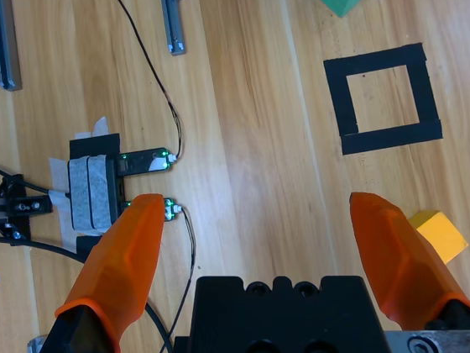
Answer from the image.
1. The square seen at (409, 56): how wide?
For the square seen at (409, 56), the width is 4.0 in.
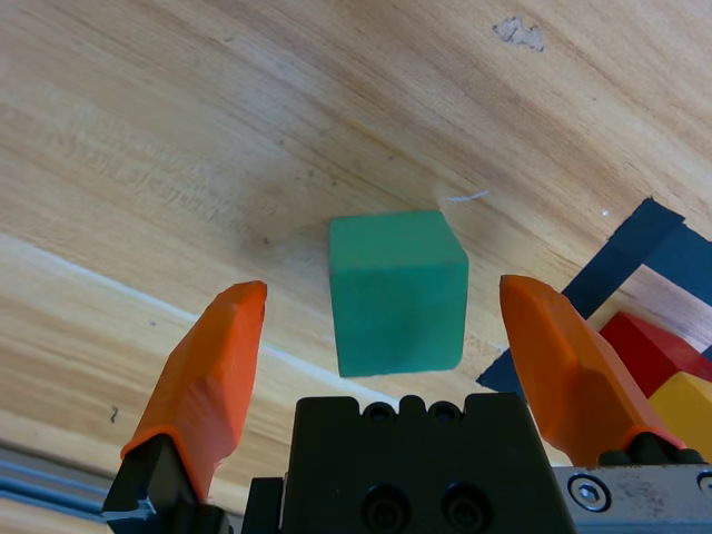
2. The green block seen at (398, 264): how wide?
For the green block seen at (398, 264), the width is 1.5 in.
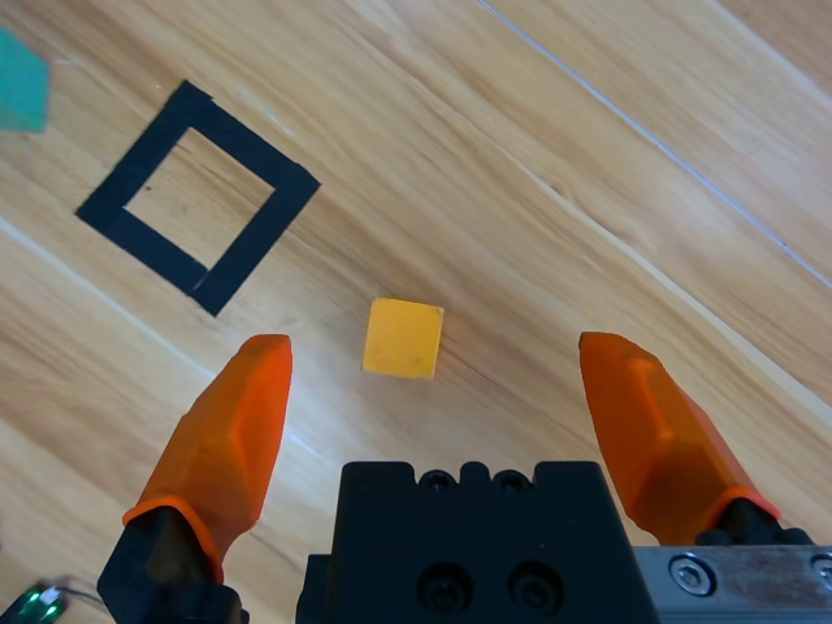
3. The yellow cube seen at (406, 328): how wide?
For the yellow cube seen at (406, 328), the width is 1.6 in.
